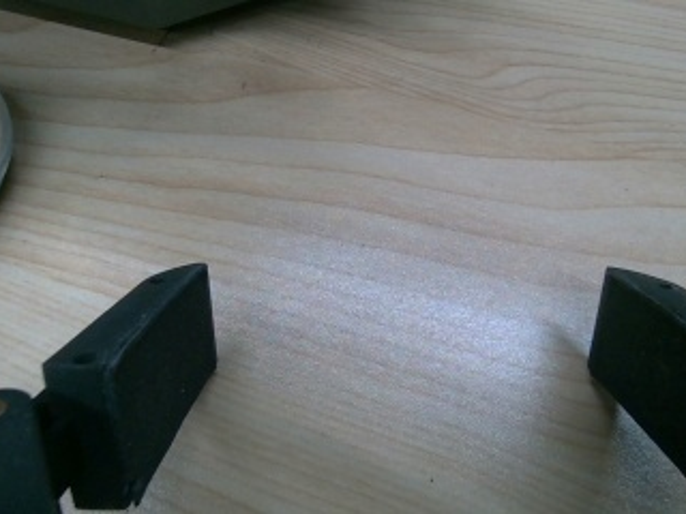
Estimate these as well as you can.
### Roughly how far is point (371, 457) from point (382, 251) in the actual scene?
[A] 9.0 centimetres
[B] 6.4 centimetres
[B]

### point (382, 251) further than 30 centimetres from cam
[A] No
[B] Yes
[A]

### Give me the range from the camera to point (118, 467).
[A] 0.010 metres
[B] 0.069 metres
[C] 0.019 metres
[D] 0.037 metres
[B]

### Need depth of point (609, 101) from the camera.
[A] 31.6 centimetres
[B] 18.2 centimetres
[B]

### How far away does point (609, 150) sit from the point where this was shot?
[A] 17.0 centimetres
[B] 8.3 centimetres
[A]

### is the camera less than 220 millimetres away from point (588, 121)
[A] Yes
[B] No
[A]

